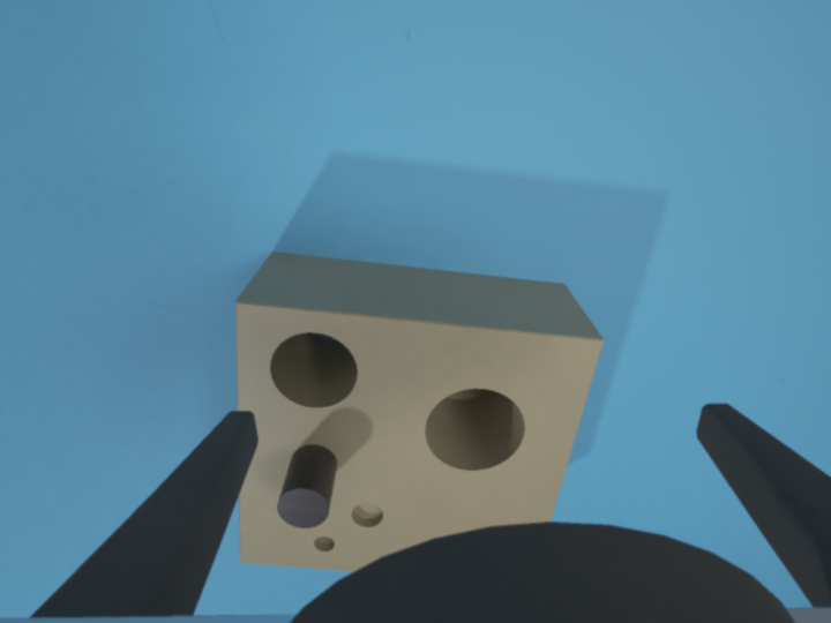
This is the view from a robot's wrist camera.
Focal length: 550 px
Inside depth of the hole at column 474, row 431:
43 mm
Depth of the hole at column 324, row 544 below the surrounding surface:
4 mm
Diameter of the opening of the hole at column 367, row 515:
11 mm
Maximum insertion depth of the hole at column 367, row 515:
4 mm
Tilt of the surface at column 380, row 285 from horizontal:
90°
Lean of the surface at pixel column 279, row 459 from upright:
90°
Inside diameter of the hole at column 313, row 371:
27 mm
